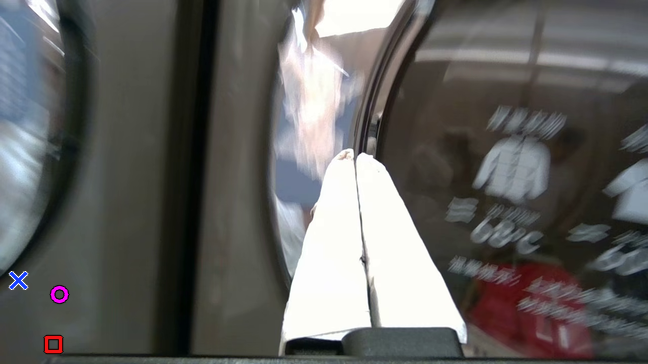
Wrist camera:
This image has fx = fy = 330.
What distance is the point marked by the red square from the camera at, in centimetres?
33cm
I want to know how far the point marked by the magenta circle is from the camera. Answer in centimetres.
34cm
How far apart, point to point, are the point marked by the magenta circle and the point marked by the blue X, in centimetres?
4cm
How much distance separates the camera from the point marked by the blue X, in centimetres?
32cm
